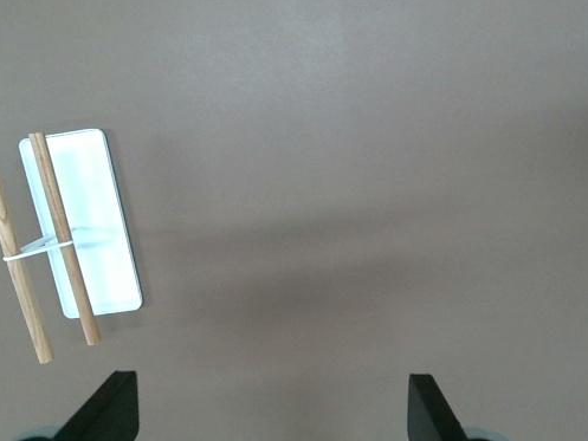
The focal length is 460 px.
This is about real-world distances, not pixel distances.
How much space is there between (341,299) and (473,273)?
0.176 metres

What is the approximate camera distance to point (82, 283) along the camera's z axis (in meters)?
0.512

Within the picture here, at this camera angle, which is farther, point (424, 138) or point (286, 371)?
point (286, 371)

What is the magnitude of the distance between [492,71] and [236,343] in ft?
1.557

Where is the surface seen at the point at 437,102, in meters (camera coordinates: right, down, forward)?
(0.173, -0.143, 0.546)

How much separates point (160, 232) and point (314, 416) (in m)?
0.333

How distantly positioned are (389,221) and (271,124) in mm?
192

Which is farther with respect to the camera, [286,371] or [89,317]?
[286,371]

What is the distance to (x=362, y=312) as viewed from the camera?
0.610 metres

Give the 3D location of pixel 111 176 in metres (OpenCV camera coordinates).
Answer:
(-0.225, -0.054, 0.570)

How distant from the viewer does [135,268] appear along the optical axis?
600mm

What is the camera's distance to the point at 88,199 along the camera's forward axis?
1.897 feet

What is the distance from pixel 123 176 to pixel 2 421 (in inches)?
15.74

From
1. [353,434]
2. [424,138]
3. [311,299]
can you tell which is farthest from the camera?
[353,434]

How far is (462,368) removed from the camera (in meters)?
0.626

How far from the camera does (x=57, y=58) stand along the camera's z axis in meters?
0.543

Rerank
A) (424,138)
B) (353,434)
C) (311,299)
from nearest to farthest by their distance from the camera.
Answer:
1. (424,138)
2. (311,299)
3. (353,434)

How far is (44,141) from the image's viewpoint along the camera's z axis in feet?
1.542

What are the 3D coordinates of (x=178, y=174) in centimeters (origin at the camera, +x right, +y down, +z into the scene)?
(-14.4, -5.7, 57.2)

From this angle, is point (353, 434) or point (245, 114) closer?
point (245, 114)

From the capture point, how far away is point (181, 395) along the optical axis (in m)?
0.642

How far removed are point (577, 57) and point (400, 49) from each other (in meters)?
0.213

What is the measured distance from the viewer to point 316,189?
573 mm
